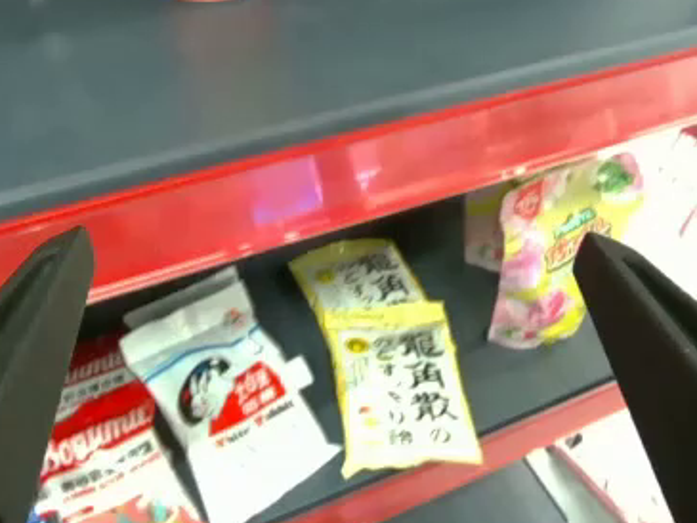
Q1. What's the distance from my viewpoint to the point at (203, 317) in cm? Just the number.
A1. 64.4

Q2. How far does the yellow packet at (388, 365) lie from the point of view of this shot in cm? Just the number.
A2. 65.7

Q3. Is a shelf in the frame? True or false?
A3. True.

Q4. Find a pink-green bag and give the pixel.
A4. (541, 251)

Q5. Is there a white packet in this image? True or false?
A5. True.

